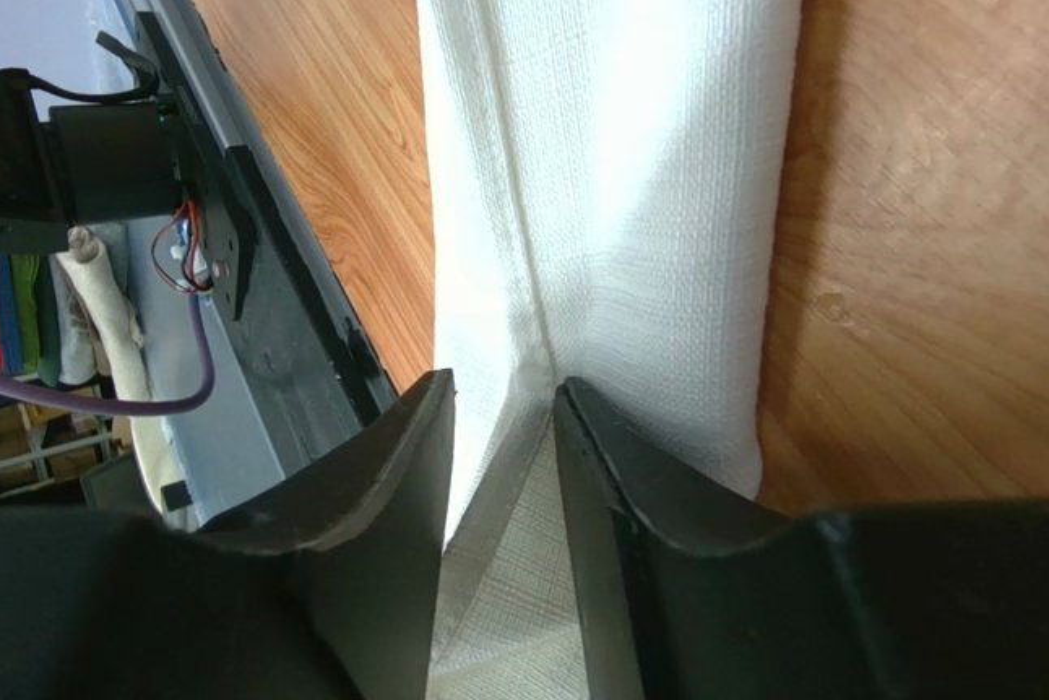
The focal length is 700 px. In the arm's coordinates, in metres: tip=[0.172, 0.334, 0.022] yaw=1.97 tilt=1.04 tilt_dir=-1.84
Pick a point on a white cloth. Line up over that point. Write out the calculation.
White cloth: at (611, 25)
Where the gripper would land: (516, 386)
Offset right in the image ≈ 0.018 m
Offset up in the image ≈ 0.072 m
Image right, in the arm's axes = (cos(yaw), sin(yaw)) = (cos(1.97), sin(1.97)) = (-0.389, 0.921)
Image up, in the arm's axes = (-sin(yaw), cos(yaw)) = (-0.921, -0.389)
Move = offset right × image right + offset up × image up = 0.018 × (-0.389, 0.921) + 0.072 × (-0.921, -0.389) = (-0.073, -0.011) m
New position = tip + move = (0.172, 0.334) + (-0.073, -0.011) = (0.099, 0.323) m
Distance to move = √((-0.073)² + (-0.011)²) = 0.074 m
Already lined up (within 0.02 m)? 0.074 ≥ 0.02, so no
